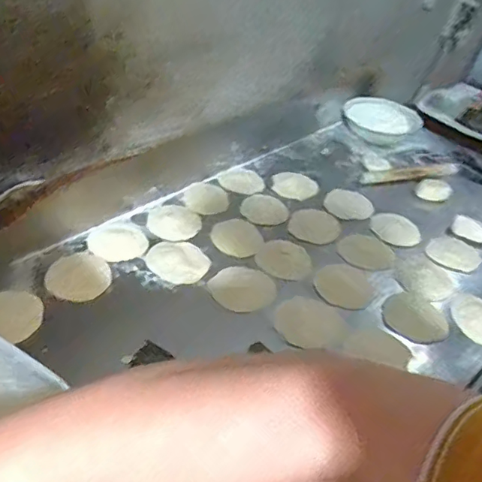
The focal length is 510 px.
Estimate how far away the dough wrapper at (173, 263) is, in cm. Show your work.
Opposite edges: (145, 263), (211, 263)
Physical size ~ 13.3 cm
Size in the image = 211 - 145 = 66 px
Distance from the camera = focal length * physical size / size in the image = 510 * 13.3 / 66 = 102.8 cm
